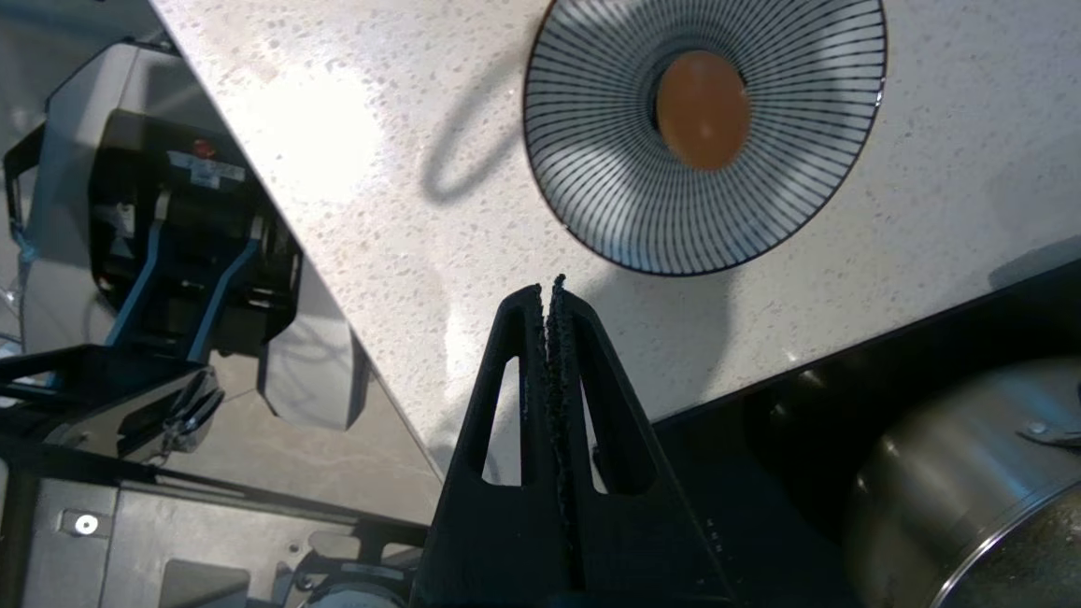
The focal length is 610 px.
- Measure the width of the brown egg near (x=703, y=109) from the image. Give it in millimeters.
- 45 millimeters
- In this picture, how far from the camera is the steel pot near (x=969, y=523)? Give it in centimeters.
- 33.5 centimeters
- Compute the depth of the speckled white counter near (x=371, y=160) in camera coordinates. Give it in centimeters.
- 33.9 centimeters
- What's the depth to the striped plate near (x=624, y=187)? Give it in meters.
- 0.336 meters
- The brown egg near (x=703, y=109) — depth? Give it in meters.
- 0.296 meters
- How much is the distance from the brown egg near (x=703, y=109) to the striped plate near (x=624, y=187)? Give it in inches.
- 2.3 inches
